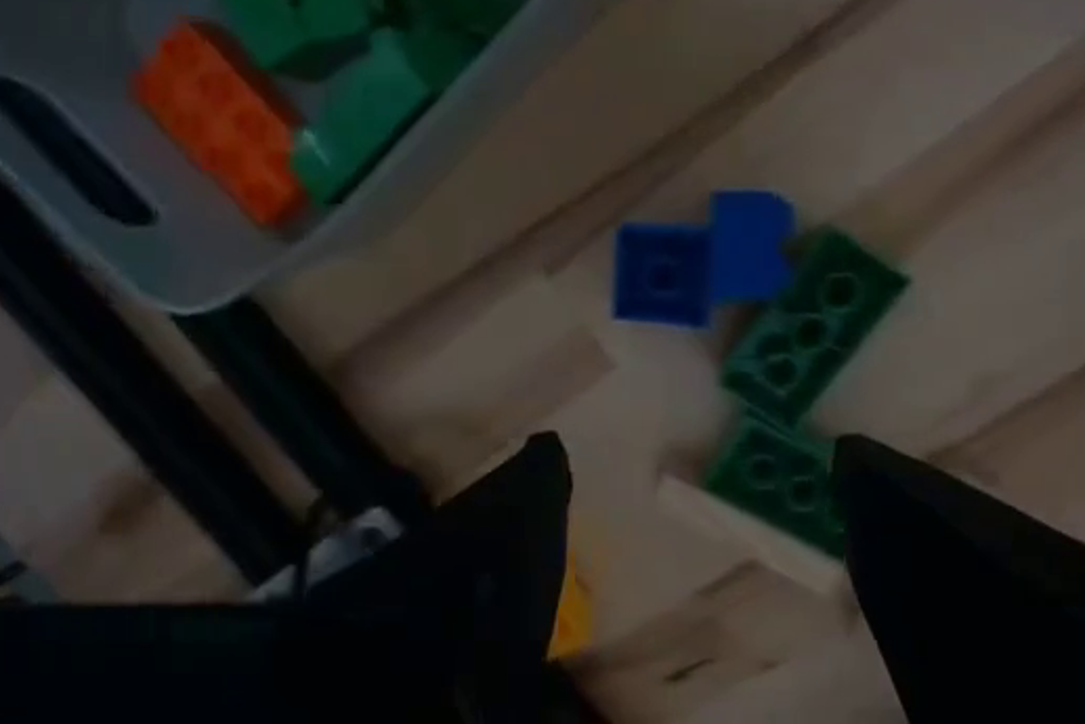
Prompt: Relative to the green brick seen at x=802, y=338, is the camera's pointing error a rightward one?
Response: No.

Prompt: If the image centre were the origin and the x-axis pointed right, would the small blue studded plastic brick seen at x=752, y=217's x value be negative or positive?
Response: Positive.

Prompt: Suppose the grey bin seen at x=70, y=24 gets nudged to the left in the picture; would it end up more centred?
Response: No.

